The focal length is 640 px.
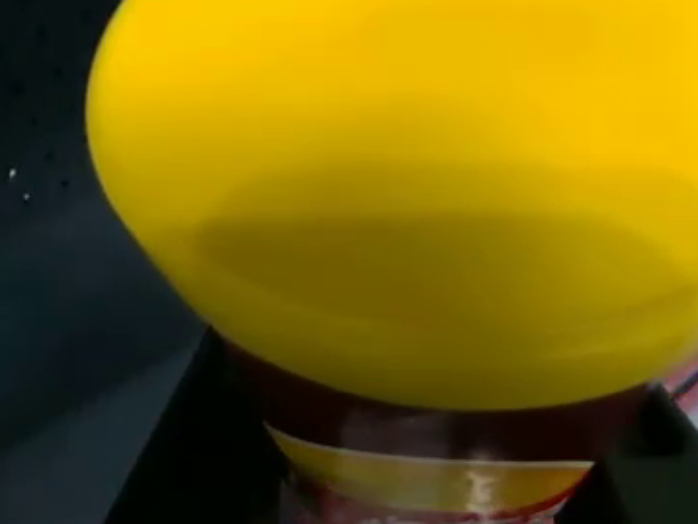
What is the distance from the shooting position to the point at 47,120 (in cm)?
39.6

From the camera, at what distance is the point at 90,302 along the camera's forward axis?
373mm

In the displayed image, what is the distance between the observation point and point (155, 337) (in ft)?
1.16

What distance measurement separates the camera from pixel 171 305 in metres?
0.37

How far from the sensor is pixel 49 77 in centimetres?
38.4

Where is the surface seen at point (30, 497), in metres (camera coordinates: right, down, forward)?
(-0.150, 0.111, 0.295)

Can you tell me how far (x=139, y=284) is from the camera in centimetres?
38.0

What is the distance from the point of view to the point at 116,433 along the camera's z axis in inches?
12.43

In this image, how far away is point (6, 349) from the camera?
0.35 metres

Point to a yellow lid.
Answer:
[454,157]

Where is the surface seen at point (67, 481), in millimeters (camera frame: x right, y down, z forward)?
(-134, 105, 300)
